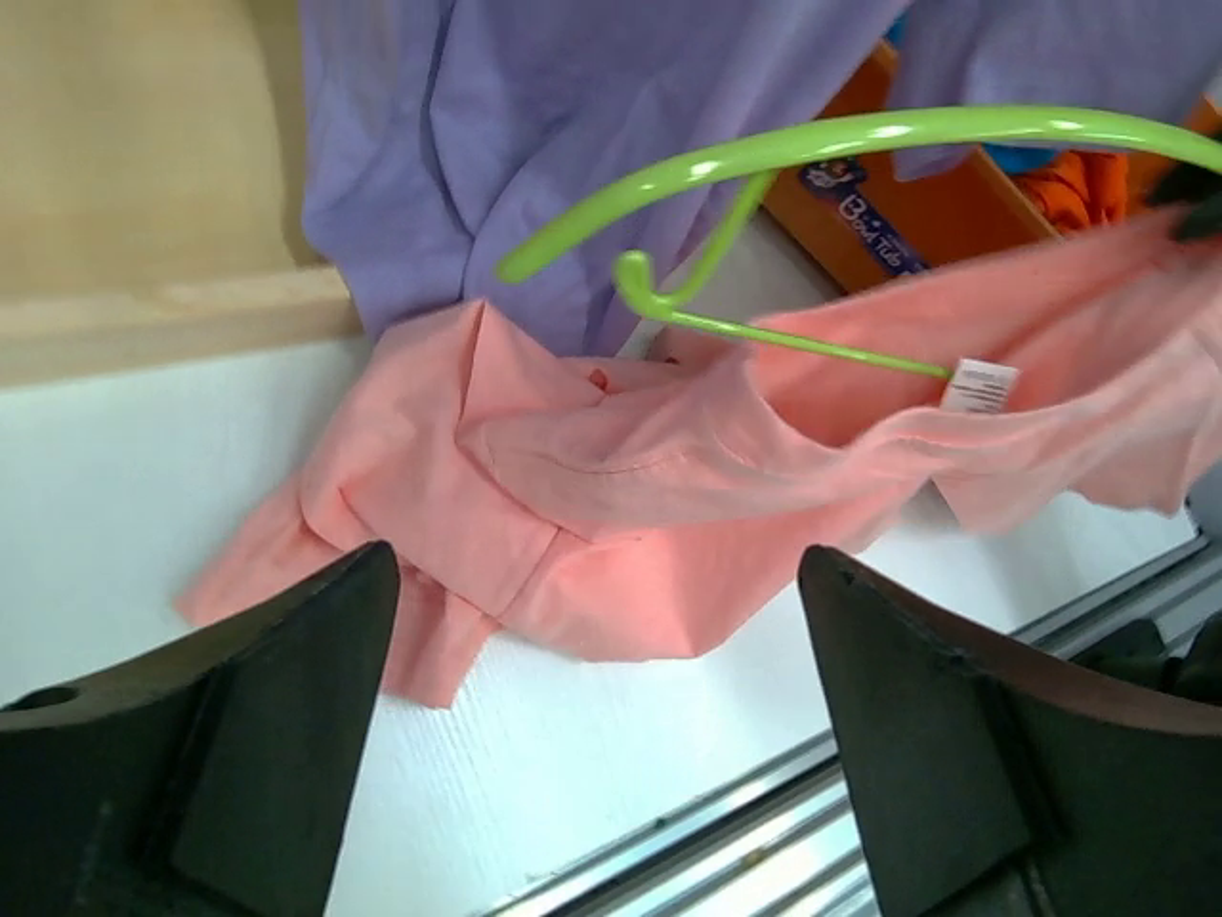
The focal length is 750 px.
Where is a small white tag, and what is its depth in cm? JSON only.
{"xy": [978, 390], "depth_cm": 29.3}
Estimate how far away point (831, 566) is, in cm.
13.2
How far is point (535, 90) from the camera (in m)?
0.404
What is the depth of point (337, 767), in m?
0.115
